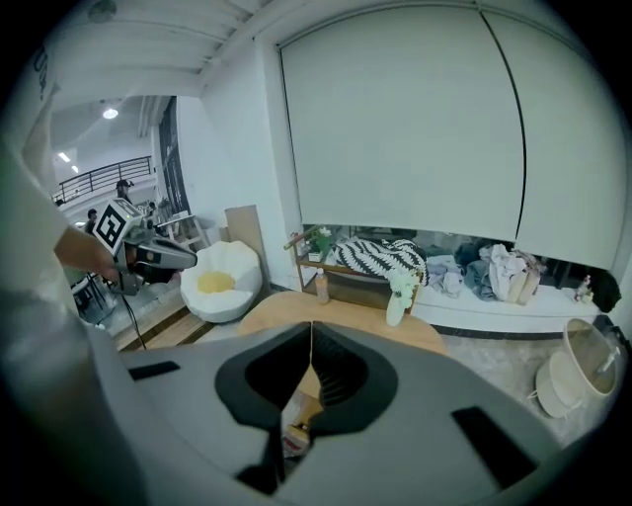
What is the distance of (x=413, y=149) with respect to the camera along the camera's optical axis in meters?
0.734

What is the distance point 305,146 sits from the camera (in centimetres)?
108.4

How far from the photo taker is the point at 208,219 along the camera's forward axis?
6.754ft

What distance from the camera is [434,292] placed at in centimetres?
85.3

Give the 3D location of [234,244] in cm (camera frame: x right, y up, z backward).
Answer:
(-90.5, 7.2, -159.3)

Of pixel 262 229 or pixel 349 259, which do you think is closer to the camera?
pixel 349 259

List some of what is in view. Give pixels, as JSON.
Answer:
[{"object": "low shelf", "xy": [340, 273]}]

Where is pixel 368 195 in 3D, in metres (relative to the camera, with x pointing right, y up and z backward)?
(0.394, 0.401, -1.005)

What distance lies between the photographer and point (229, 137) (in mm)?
1192

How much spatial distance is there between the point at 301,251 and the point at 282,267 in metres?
0.302

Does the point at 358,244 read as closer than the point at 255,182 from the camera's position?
Yes

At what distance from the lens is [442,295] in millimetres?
803

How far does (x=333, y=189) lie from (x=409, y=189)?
0.556 meters

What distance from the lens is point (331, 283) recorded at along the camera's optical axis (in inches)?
41.43

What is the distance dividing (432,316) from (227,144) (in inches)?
95.26

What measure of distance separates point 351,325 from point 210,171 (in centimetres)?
223.5

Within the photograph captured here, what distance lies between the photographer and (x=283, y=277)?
1.575 metres

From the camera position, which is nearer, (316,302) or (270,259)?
(316,302)
